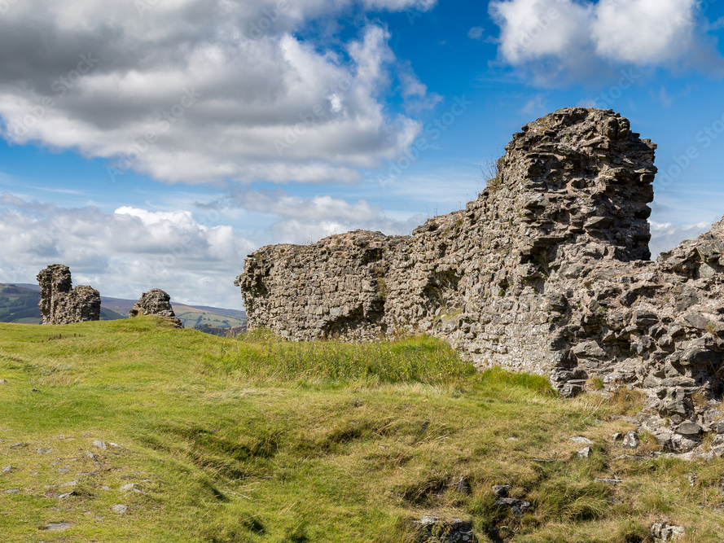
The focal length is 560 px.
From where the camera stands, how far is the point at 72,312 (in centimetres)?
3319

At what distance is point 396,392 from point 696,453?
16.5 ft

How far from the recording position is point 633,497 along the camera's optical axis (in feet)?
23.5

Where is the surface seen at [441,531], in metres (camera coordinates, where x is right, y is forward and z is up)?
(0.91, 6.39, -2.96)

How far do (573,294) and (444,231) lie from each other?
21.0ft

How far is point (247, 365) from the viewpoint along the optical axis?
1309cm

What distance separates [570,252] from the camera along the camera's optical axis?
39.3 feet

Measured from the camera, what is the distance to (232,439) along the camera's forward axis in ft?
25.9

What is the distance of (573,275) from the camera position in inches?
459

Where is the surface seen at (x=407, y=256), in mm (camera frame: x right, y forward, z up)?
(1599, 19687, 540)

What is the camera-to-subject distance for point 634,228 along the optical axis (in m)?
12.5

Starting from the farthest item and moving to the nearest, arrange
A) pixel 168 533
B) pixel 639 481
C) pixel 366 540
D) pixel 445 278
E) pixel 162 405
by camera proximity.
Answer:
pixel 445 278 > pixel 162 405 > pixel 639 481 > pixel 366 540 > pixel 168 533

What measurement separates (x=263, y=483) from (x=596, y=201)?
30.1 ft

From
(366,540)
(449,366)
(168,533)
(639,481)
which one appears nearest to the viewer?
(168,533)

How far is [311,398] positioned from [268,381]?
195cm

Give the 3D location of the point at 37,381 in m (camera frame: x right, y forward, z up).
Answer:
(-5.87, 10.22, -1.99)

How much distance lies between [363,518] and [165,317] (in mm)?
22029

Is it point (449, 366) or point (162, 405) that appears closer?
point (162, 405)

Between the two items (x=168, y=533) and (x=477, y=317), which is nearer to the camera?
(x=168, y=533)

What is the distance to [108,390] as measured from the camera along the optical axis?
381 inches

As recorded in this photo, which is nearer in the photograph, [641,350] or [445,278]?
[641,350]

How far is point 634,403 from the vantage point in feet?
31.5

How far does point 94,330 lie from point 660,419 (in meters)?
20.5
